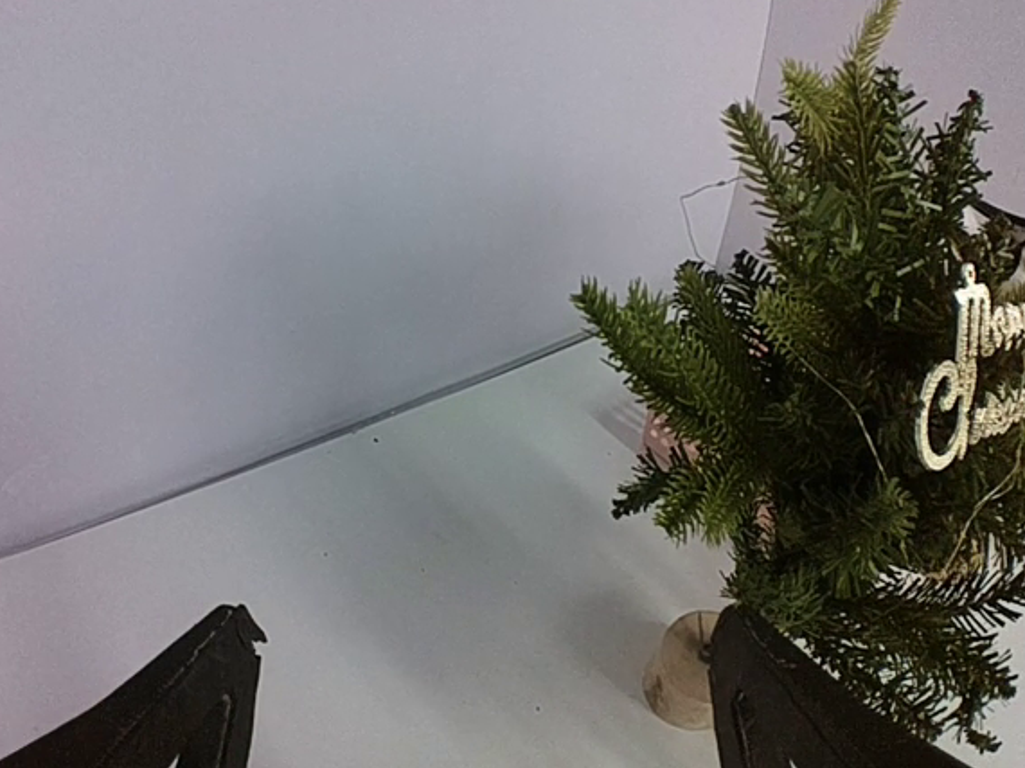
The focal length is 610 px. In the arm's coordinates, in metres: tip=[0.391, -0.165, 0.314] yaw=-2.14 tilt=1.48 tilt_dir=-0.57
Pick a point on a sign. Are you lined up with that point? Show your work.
Sign: at (968, 340)
Where the gripper would land if lowered straight down: below the image
Gap right in the image ~ 0.146 m
Gap up in the image ~ 0.074 m
Image right, in the arm's axes = (cos(yaw), sin(yaw)) = (cos(-2.14), sin(-2.14)) = (-0.539, -0.842)
Image up, in the arm's axes = (-sin(yaw), cos(yaw)) = (0.842, -0.539)
Move = gap right * image right + gap up * image up = 0.146 * (-0.539, -0.842) + 0.074 * (0.842, -0.539) = (-0.016, -0.163) m
Target = tip + move = (0.391, -0.165) + (-0.016, -0.163) = (0.375, -0.328) m
Distance to move = sqrt((-0.016)**2 + (-0.163)**2) = 0.164 m
Lined up (within 0.02 m)? 0.164 >= 0.02, so no
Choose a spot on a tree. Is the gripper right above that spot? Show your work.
Tree: at (846, 394)
Where the gripper would land if lowered straight down: below the image
Gap right in the image ~ 0.108 m
Gap up in the image ~ 0.078 m
Image right, in the arm's axes = (cos(yaw), sin(yaw)) = (cos(-2.14), sin(-2.14)) = (-0.539, -0.842)
Image up, in the arm's axes = (-sin(yaw), cos(yaw)) = (0.842, -0.539)
Move = gap right * image right + gap up * image up = 0.108 * (-0.539, -0.842) + 0.078 * (0.842, -0.539) = (0.007, -0.133) m
Target = tip + move = (0.391, -0.165) + (0.007, -0.133) = (0.398, -0.298) m
Distance to move = sqrt(0.007**2 + (-0.133)**2) = 0.133 m
Lined up (within 0.02 m)? 0.133 >= 0.02, so no
